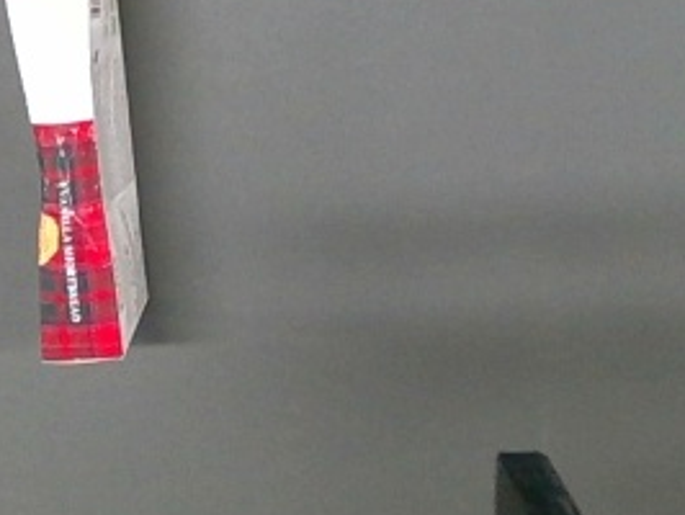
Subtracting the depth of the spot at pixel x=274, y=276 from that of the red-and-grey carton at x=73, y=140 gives -9.2 cm.
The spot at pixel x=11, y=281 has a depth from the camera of 55.1 cm.
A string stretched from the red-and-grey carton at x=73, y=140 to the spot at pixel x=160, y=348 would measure 15.1 cm.
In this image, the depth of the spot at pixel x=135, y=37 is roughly 50.9 cm.
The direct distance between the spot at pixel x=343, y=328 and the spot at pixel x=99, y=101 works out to 19.7 cm.
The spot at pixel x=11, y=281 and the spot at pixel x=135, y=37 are 15.6 cm apart.
